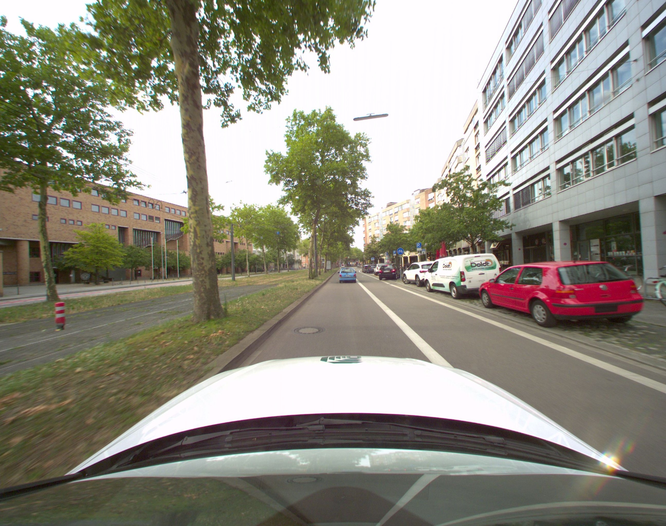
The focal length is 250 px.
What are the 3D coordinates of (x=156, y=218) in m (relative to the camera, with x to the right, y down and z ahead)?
(-47.66, -11.14, 65.54)

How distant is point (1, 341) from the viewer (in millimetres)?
6445

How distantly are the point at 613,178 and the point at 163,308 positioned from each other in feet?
72.5

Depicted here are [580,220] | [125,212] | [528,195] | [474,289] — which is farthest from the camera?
[125,212]

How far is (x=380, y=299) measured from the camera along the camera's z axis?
1079 cm

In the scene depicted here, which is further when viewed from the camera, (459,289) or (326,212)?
(326,212)

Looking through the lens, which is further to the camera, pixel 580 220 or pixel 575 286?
pixel 580 220

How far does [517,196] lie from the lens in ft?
72.2

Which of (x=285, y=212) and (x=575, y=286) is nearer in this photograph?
(x=575, y=286)

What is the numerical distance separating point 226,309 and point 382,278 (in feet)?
73.4

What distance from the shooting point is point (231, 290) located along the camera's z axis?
764 inches

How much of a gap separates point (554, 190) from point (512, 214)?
20.3 feet

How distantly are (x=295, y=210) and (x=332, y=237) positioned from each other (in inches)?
1124

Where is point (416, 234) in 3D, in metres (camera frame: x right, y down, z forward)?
(14.61, -4.95, 46.09)

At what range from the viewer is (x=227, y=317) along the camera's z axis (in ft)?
20.1

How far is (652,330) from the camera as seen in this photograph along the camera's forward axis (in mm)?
4821

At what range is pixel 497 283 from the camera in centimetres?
753

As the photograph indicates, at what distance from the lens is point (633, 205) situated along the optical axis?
12.3m

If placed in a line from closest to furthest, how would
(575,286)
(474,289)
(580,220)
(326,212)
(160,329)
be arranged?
(575,286), (160,329), (474,289), (580,220), (326,212)

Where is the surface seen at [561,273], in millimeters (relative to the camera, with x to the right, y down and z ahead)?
(4886, 262, 5448)

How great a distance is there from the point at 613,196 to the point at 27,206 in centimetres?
7290

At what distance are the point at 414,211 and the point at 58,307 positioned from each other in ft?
244

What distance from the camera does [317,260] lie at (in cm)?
3563
